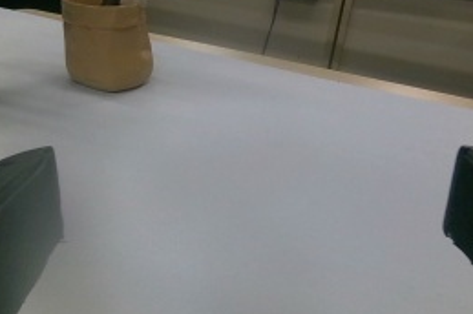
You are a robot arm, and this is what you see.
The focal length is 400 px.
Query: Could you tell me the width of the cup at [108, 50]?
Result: 7.5 centimeters.
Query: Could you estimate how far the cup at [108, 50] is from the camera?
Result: 35.2 centimeters.
